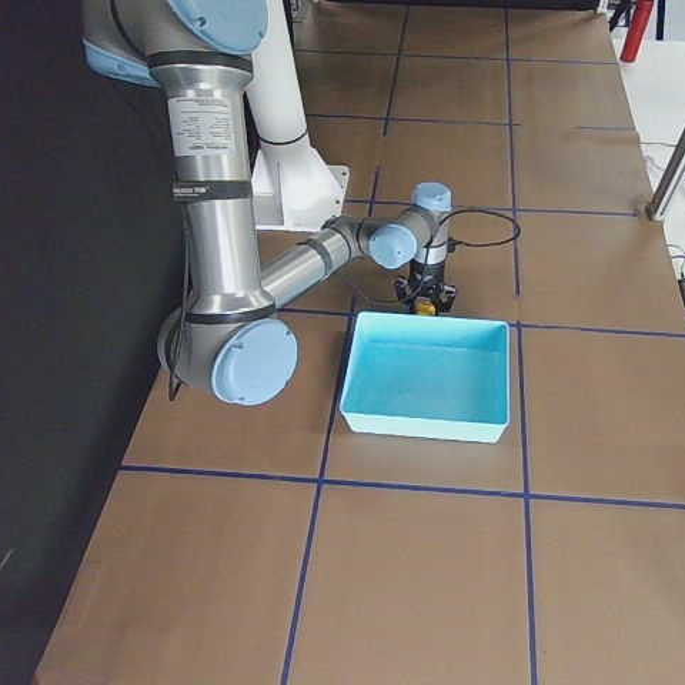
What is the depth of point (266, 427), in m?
1.09
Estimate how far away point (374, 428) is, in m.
1.06
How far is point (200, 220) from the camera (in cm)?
62.9
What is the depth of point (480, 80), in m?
1.86
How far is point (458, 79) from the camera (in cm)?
186.0
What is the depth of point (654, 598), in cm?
90.7
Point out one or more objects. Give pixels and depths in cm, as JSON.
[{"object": "red cylinder", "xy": [638, 24], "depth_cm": 201.2}, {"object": "turquoise plastic bin", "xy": [434, 377], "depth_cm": 114.9}]
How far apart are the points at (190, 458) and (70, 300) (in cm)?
37.3
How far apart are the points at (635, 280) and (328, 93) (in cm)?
118.9
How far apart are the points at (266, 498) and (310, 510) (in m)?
0.09
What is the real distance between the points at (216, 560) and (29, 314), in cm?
52.6
